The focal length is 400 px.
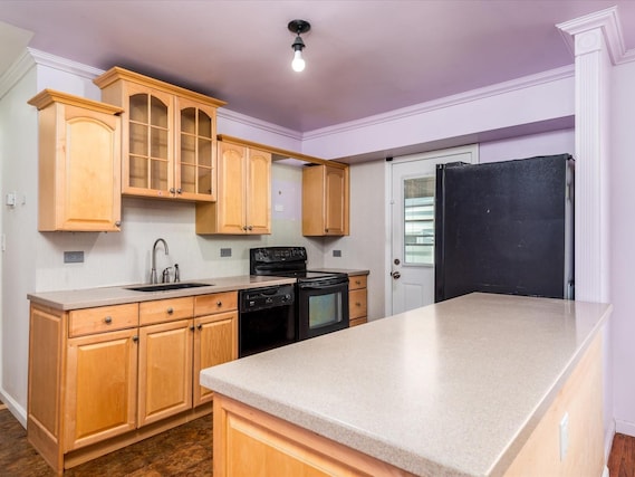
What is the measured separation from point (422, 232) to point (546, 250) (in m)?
1.82

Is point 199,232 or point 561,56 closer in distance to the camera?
point 561,56

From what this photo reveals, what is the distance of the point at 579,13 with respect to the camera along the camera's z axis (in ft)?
7.29

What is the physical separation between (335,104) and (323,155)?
86 centimetres

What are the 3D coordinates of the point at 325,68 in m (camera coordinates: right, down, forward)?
(0.05, -1.21, 2.84)

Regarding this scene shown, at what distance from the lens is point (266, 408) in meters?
0.84

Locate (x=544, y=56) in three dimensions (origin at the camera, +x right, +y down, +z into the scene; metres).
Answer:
(1.50, -1.21, 2.71)

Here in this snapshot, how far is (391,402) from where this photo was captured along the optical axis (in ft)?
2.60

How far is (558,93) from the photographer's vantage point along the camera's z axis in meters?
2.93

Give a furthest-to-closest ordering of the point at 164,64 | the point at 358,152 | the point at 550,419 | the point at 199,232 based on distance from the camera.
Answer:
the point at 358,152 → the point at 199,232 → the point at 164,64 → the point at 550,419

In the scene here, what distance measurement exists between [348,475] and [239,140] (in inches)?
119

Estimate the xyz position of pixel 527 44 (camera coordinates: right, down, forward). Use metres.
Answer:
(1.31, -1.21, 2.54)

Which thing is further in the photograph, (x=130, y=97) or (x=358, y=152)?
(x=358, y=152)

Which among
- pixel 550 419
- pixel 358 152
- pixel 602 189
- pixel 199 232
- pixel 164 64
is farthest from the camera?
pixel 358 152

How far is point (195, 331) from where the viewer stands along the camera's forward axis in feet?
8.75

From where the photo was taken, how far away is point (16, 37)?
7.57 ft

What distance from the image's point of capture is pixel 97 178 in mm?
2462

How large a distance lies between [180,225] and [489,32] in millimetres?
2577

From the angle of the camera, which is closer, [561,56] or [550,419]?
[550,419]

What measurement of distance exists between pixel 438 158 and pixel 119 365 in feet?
10.5

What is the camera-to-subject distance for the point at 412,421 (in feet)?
2.32

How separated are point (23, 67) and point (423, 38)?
263cm

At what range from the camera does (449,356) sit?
110 cm
